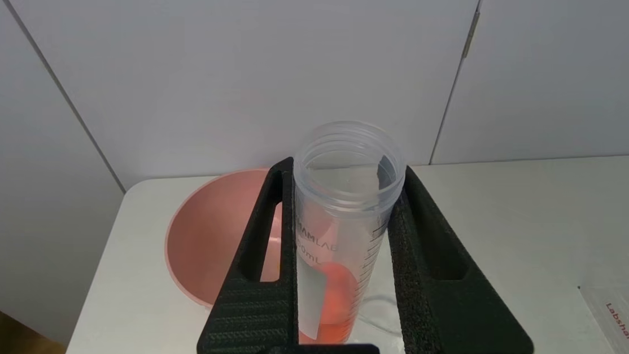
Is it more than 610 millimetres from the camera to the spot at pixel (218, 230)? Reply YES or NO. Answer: NO
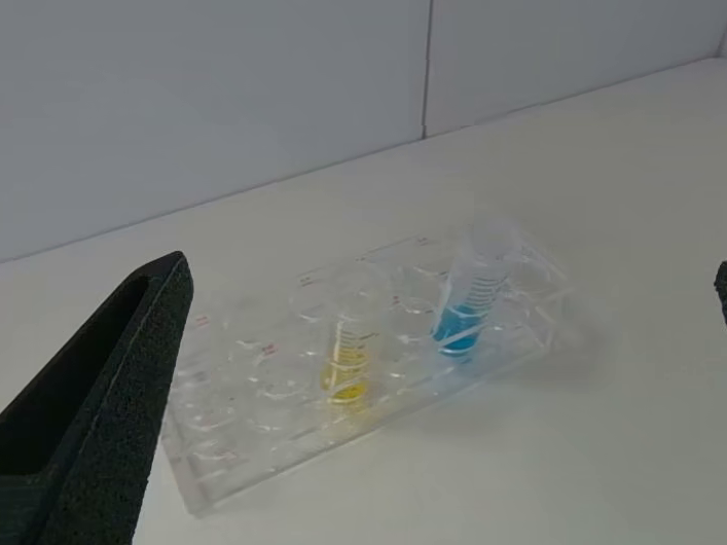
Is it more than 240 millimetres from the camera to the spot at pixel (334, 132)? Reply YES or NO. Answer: YES
